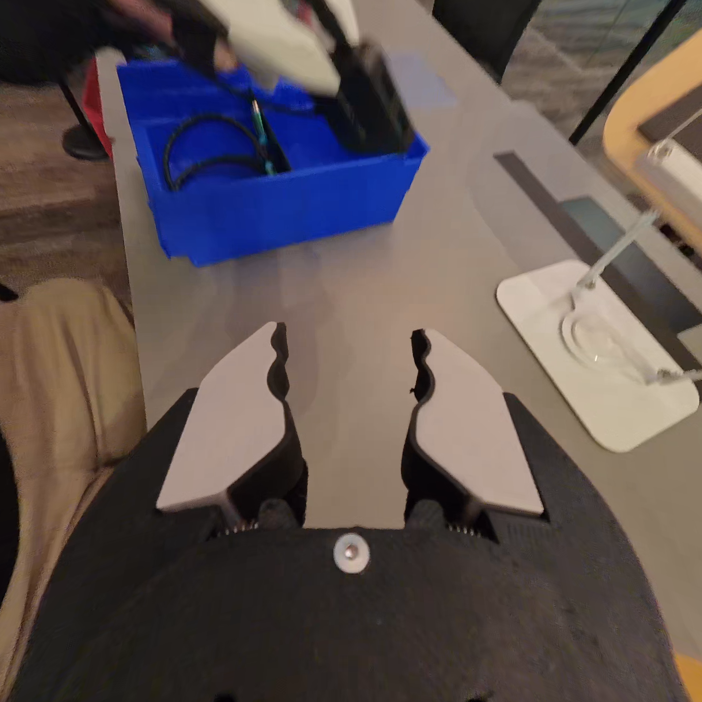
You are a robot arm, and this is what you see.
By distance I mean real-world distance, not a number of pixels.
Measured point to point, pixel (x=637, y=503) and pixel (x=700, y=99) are 13.7 inches apart.
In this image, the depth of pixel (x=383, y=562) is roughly 1.9 inches.
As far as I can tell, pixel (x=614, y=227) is 18.4 inches from the camera.
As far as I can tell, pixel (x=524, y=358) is 13.6 inches from the camera.
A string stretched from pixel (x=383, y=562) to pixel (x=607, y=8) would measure 209.9 inches.
